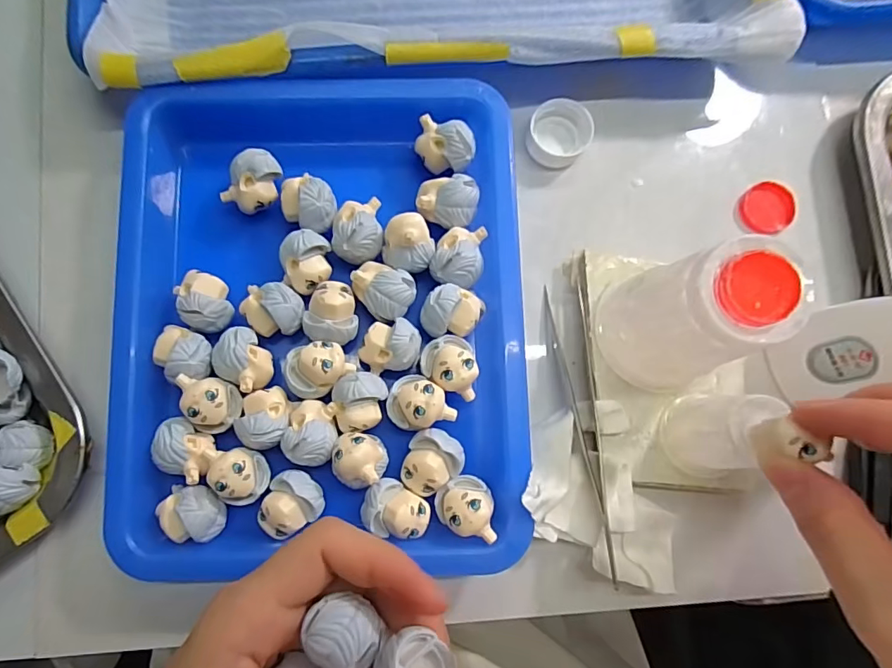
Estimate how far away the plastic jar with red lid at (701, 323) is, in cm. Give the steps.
Opposite edges: (603, 359), (801, 265)
Actual size: about 8.7 cm
Size in the image = sqrt((801 - 603)^2 + (359 - 265)^2) = 219 px
Focal length: about 480 px
Distance from the camera = focal length * actual size / size in the image = 480 * 8.7 / 219 = 19.1 cm
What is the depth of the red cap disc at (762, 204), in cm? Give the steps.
Opposite edges: (735, 208), (796, 208)
Actual size: about 3.1 cm
Size in the image = 796 - 735 = 61 px
Distance from the camera = focal length * actual size / size in the image = 480 * 3.1 / 61 = 24.4 cm
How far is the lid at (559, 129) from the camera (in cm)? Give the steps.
Opposite edges: (559, 97), (559, 169)
Actual size: about 3.6 cm
Size in the image = 169 - 97 = 72 px
Distance from the camera = focal length * actual size / size in the image = 480 * 3.6 / 72 = 24.0 cm
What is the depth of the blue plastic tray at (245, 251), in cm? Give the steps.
Opposite edges: (232, 82), (232, 579)
Actual size: about 22.3 cm
Size in the image = 579 - 82 = 497 px
Distance from the camera = focal length * actual size / size in the image = 480 * 22.3 / 497 = 21.5 cm
